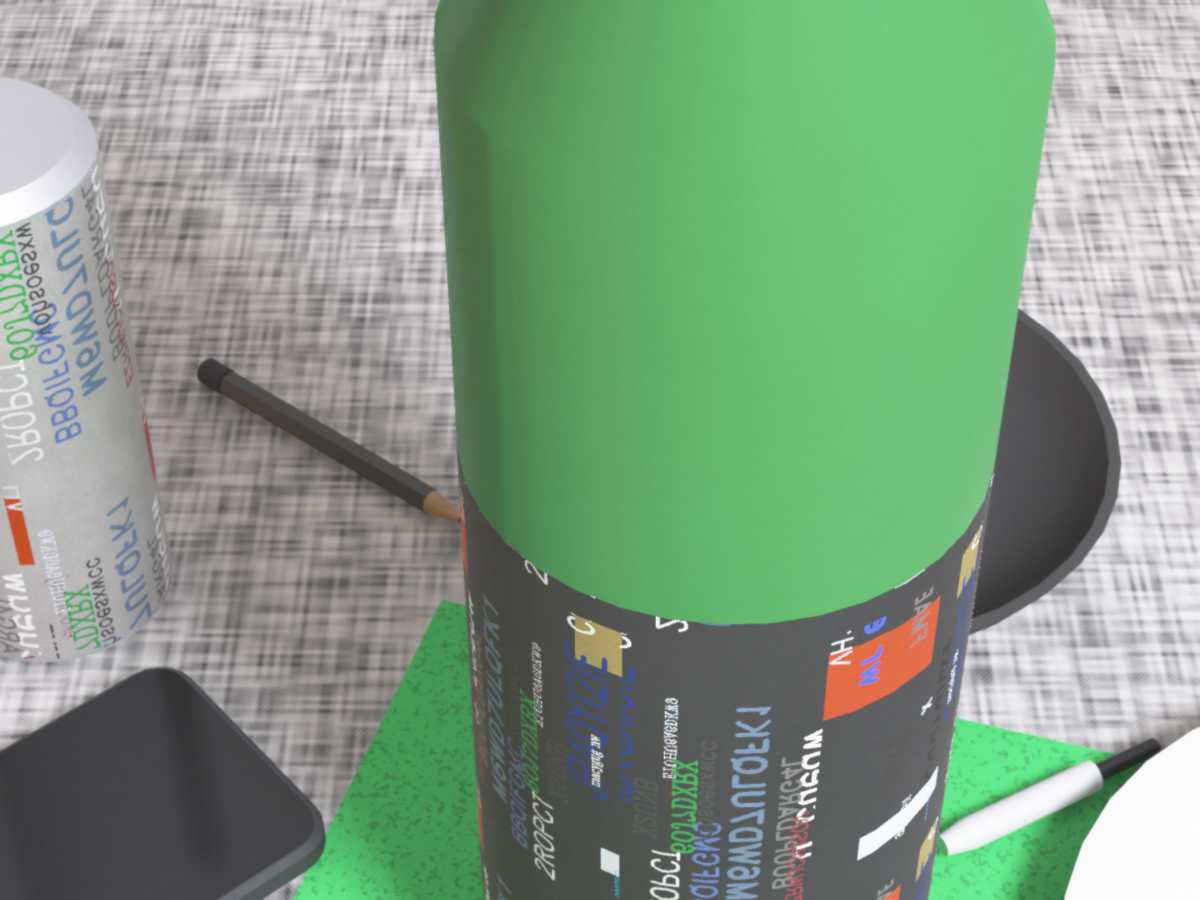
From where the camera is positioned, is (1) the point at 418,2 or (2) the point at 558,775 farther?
(1) the point at 418,2

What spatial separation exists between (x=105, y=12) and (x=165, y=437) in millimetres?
206

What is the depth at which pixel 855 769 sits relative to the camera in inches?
15.40

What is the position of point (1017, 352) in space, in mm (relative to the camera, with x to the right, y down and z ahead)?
(106, -25, 605)

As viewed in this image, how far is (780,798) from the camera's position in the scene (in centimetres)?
38.9

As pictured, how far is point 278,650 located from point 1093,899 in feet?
0.650

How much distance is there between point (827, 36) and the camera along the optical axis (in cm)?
30.2

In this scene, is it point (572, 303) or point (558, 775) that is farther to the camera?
point (558, 775)

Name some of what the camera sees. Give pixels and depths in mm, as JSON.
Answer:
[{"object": "pencil", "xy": [325, 440], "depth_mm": 609}]

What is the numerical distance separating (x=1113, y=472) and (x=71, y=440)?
240 millimetres

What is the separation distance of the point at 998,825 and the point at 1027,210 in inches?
8.45

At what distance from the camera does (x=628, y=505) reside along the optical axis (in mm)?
347

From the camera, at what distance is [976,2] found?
1.026 feet

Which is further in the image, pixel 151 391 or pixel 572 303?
pixel 151 391

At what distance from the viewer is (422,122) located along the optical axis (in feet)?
2.368

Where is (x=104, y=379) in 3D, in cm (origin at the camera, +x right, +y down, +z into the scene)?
(-10.7, -1.5, 51.5)

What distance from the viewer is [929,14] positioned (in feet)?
1.007

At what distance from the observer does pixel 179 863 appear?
509 mm
